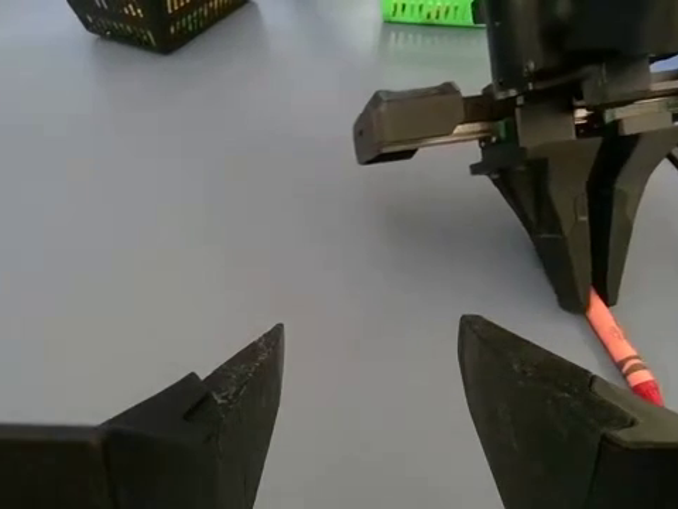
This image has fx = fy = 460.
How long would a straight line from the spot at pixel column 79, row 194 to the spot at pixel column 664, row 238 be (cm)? Around 31.3 cm.
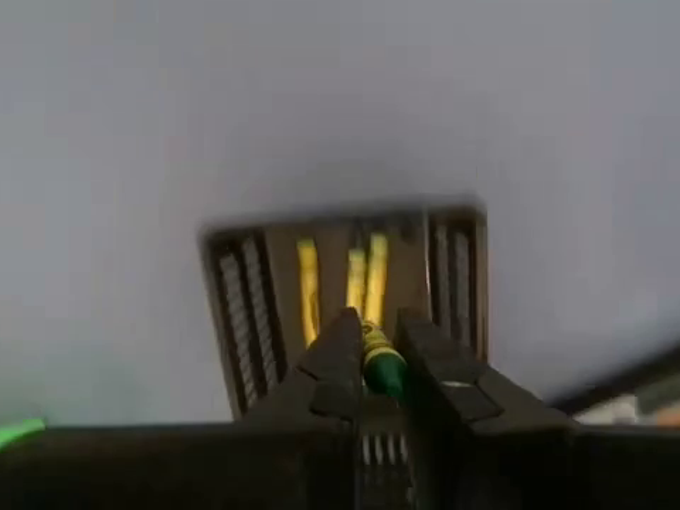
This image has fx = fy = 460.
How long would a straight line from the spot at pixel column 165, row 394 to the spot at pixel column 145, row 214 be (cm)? Around 10.7 cm.
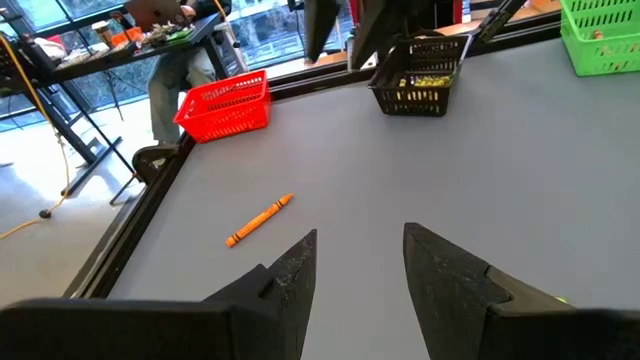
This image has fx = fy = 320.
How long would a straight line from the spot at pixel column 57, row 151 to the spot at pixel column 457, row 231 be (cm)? Around 376.1 cm.
